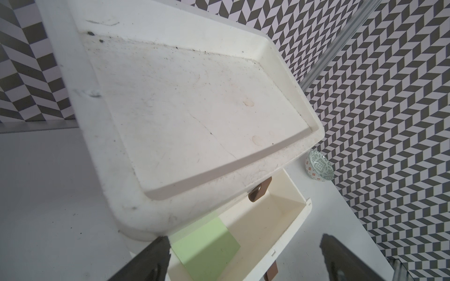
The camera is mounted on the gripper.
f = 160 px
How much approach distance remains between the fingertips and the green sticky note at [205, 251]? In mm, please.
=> 82 millimetres
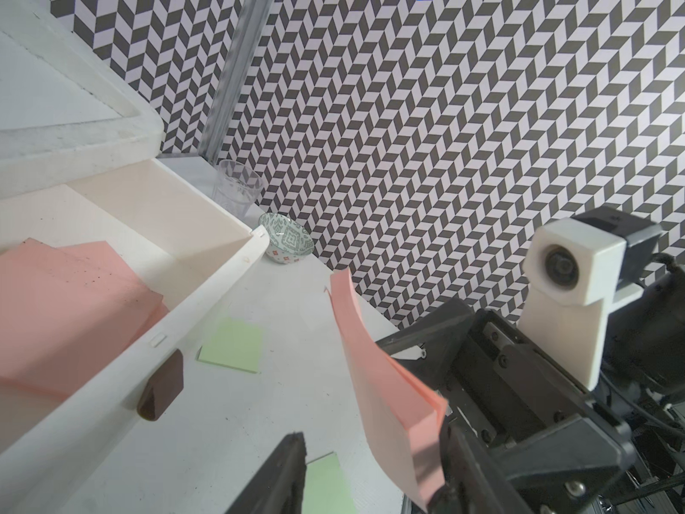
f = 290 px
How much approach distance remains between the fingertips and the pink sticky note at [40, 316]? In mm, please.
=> 73 millimetres
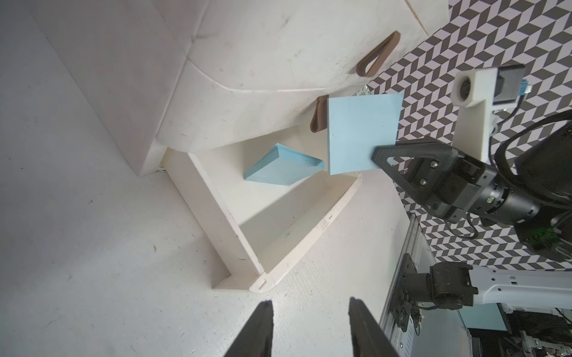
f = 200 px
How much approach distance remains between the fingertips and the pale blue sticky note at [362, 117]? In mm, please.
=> 167 millimetres
